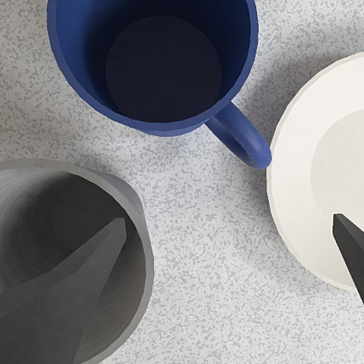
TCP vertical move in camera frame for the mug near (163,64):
up
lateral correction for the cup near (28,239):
left
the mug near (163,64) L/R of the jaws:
left
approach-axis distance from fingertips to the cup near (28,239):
6.9 centimetres
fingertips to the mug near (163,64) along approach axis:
13.2 centimetres
